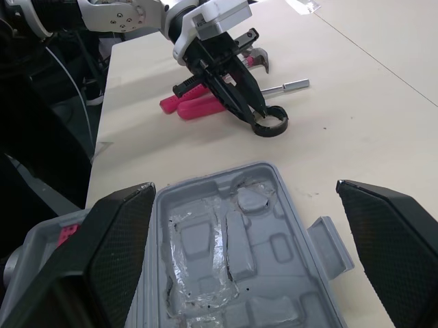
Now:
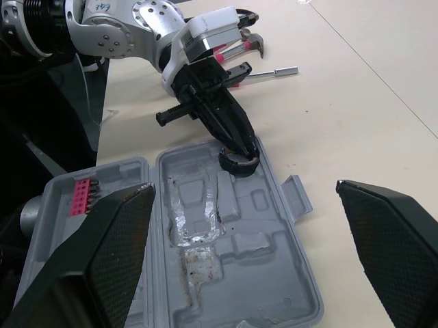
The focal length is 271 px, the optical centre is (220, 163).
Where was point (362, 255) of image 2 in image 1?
on the gripper
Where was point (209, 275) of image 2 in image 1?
out of view
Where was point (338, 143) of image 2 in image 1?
[373, 169]
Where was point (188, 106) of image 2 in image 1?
moved
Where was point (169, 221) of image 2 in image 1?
[167, 280]
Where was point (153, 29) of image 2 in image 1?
moved
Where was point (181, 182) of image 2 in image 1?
[183, 225]
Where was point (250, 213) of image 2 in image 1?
[269, 267]
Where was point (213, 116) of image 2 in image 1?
moved
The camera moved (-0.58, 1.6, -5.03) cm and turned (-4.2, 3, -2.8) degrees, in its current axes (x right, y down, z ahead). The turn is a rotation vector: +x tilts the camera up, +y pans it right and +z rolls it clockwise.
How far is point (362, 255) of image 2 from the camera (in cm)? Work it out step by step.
Match in image 1: it moves with the camera, so can't triangulate
Depth by eye ≈ 8.6 cm
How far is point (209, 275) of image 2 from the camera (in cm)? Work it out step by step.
Match in image 1: out of view, so can't triangulate
Depth by eye ≈ 22.9 cm
